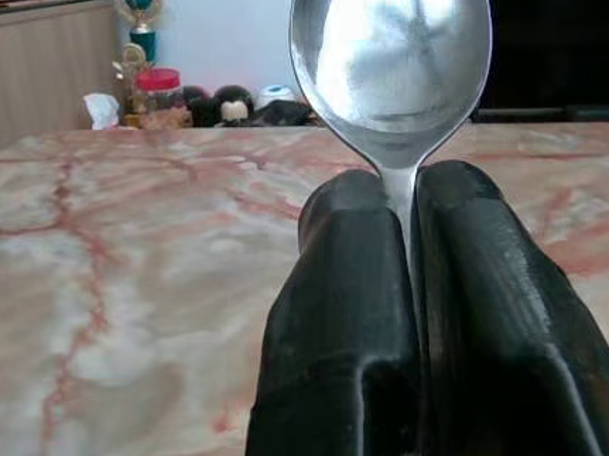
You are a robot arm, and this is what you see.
Q1. Where along the depth axis is point <392, 84>, counting from the camera? In inches, please. Reply in plain English.
A1. I'd say 4.3 inches.

Q2. Assess if the spoon bowl at <390, 19> is at a larger distance from the camera than point <134, 338>. True or false?
A2. false

Q3. How far apart are the spoon bowl at <390, 19> and point <276, 153> in real space, point to point? In inches, please. Reply in plain English.
A3. About 25.2 inches, straight-line.

Q4. How far from the camera would you say point <134, 17> is? In inches, please. Reply in plain English.
A4. That's 52.4 inches.

Q5. What's the camera depth reading for point <276, 153>? In inches, please. Reply in plain English.
A5. The depth is 29.3 inches.

Q6. I want to know how far point <348, 174> is from the camera. In inches, please. Reply in plain English.
A6. Depth: 3.9 inches.

